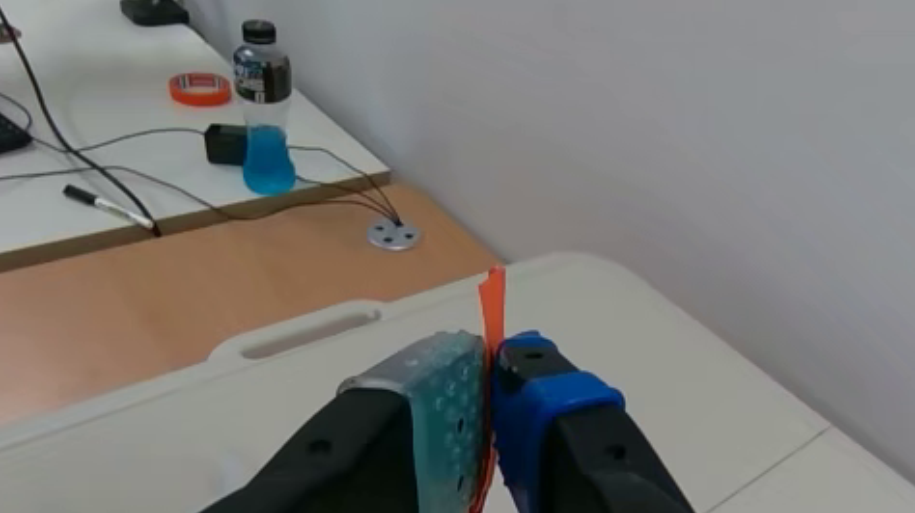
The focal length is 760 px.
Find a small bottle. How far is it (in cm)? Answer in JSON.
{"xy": [263, 66], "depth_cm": 92.2}
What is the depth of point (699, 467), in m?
0.516
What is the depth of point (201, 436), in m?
0.459
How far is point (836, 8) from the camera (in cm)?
59.2
